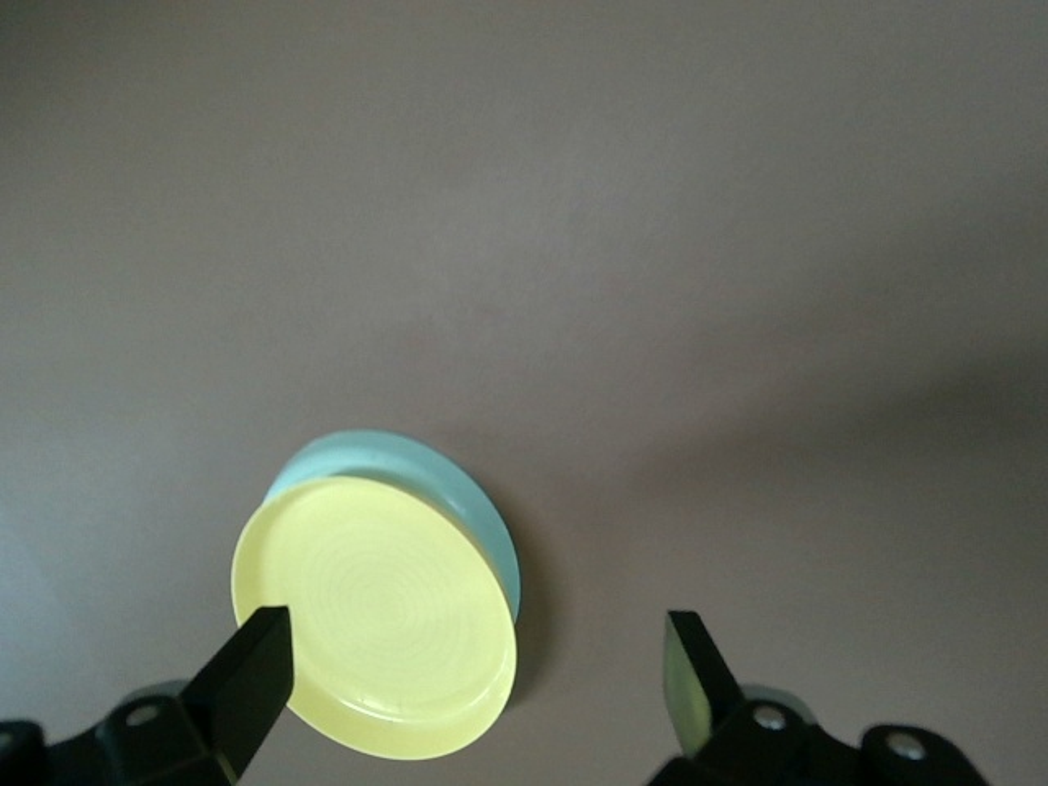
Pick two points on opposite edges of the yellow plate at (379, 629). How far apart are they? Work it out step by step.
Actual span ≈ 17.3 cm
Edge pixels: (298, 485), (457, 748)
Apparent span = √((457 − 298)² + (748 − 485)²) = 307 px
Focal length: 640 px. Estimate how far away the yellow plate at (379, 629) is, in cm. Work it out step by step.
Distance = focal length × actual span / apparent span = 640 × 17.3 / 307 = 36.1 cm
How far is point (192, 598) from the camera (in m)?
0.457
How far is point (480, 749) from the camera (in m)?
0.411
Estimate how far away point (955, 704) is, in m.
0.324
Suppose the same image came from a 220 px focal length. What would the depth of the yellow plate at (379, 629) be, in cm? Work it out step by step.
Distance = focal length × actual span / apparent span = 220 × 17.3 / 307 = 12.4 cm
